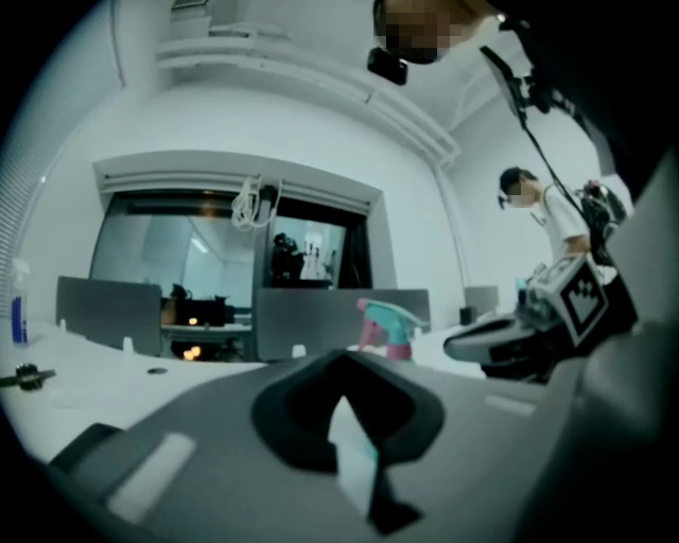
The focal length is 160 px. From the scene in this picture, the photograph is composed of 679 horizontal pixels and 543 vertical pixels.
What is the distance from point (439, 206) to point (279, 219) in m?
1.678

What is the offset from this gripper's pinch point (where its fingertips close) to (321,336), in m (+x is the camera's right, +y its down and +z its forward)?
(-0.074, 0.176, 0.427)

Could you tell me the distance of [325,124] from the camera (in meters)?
1.052

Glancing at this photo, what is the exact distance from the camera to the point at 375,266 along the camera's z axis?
45.65 inches

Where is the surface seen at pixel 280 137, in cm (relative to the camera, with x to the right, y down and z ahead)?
(-39.5, -88.3, 82.7)

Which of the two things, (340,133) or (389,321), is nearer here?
(389,321)

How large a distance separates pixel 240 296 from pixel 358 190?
1111mm

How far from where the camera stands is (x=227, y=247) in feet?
3.319

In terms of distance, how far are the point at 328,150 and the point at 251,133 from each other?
52.8cm

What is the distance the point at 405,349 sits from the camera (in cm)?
17.0

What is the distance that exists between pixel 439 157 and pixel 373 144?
1.112 metres

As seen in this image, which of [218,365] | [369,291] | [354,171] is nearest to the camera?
[218,365]

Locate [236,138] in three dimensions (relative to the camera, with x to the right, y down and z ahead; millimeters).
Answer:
(-631, -806, 690)

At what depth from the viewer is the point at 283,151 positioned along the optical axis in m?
0.812

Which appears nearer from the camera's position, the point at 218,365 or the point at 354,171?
the point at 218,365

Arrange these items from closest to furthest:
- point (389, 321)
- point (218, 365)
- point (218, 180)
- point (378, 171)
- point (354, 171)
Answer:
point (389, 321) → point (218, 365) → point (218, 180) → point (354, 171) → point (378, 171)

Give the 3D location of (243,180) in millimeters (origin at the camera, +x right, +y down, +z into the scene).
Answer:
(-603, -565, 822)

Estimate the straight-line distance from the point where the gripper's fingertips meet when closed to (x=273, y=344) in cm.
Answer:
46.8

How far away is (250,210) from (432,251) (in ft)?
4.528

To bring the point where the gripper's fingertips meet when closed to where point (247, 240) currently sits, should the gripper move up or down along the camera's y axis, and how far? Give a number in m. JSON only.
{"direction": "up", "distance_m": 0.262}

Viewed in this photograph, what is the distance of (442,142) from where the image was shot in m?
1.618

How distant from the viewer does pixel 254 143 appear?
2.413 ft

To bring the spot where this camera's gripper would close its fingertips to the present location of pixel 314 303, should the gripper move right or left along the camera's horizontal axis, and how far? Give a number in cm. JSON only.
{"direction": "left", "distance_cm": 10.0}

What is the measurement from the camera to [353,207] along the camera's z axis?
1196 millimetres

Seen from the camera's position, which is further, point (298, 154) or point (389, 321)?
point (298, 154)

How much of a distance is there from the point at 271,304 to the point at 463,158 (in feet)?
9.065

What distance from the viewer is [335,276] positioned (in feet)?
4.481
